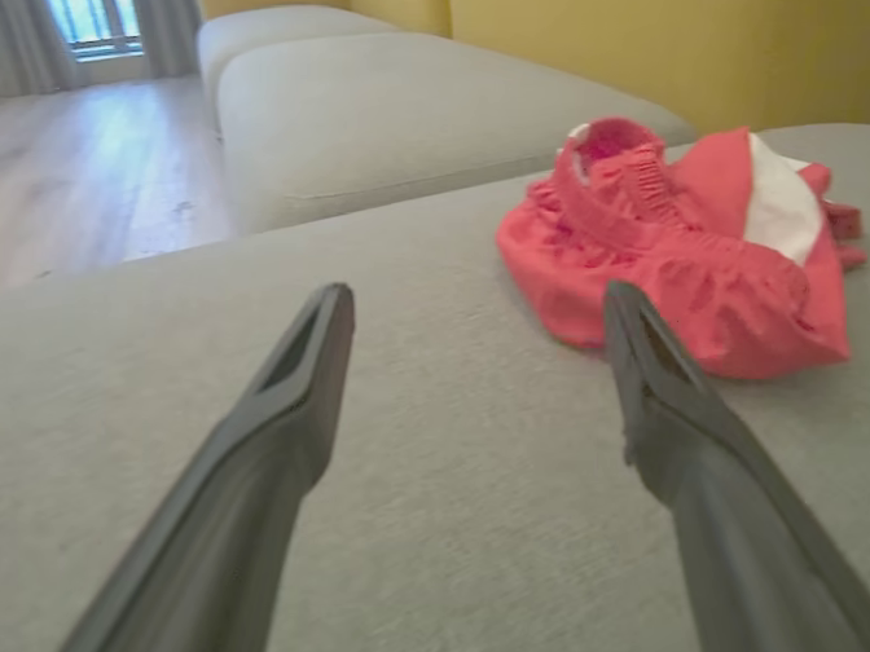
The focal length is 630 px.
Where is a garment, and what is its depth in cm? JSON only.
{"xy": [747, 286], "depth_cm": 24.7}
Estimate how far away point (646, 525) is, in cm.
20.9
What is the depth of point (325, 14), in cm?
216.1
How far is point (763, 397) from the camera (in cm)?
25.6
